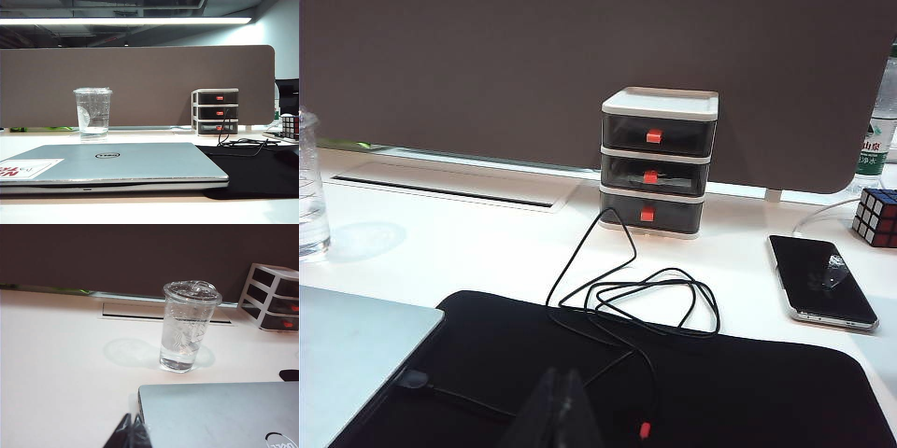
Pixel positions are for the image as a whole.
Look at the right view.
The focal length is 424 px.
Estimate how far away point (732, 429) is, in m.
0.274
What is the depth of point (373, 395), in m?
0.271
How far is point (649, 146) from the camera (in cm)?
49.0
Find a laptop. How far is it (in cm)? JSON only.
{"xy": [355, 358], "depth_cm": 29.9}
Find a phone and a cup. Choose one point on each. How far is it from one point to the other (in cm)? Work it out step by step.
Phone: at (821, 281), depth ≈ 43.0 cm
Cup: at (310, 187), depth ≈ 43.6 cm
Difference across the image ≈ 52.8 cm
Depth difference = 43.6 − 43.0 = 0.6 cm
Straight-line distance = √(difference across the image² + depth difference²) = √(52.8² + 0.6²) = 52.8 cm
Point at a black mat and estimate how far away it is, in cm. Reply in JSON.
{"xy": [720, 383], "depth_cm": 30.9}
